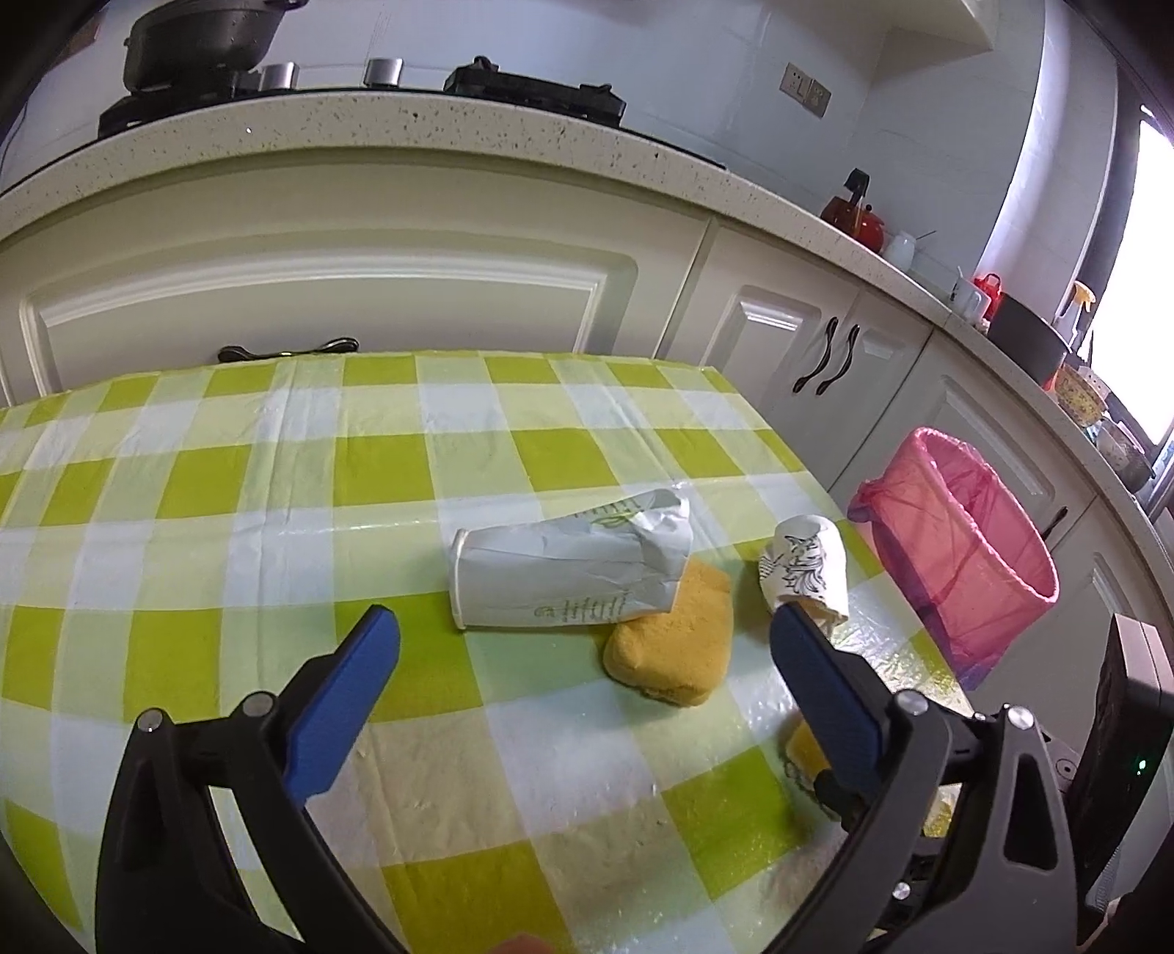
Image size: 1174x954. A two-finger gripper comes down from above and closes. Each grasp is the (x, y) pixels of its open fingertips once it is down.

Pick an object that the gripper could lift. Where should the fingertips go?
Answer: [[586, 638], [602, 492]]

